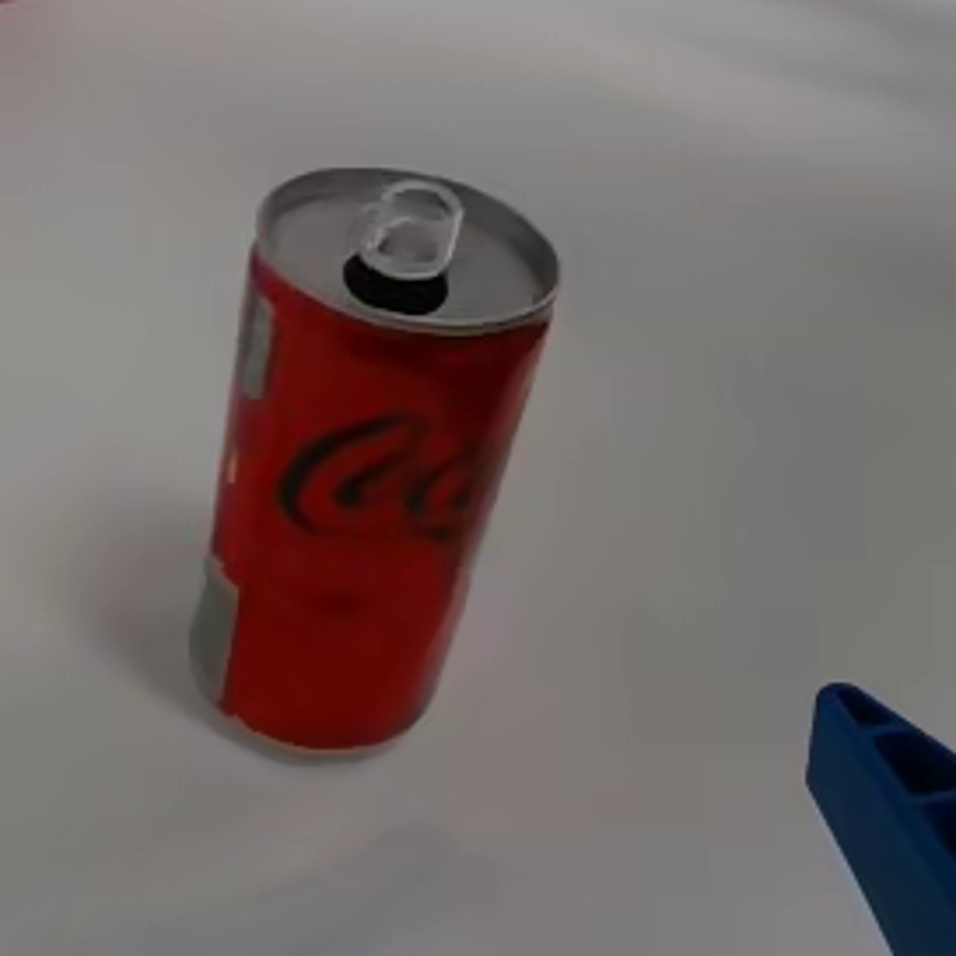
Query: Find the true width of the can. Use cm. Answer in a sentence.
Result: The estimated width of the can is 4.8 cm.
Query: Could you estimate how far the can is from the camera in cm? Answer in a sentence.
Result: The can lies at roughly 22.6 cm from the camera.
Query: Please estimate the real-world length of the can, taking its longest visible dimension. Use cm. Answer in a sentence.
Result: Measured along its longest side, the can is about 11.0 cm.
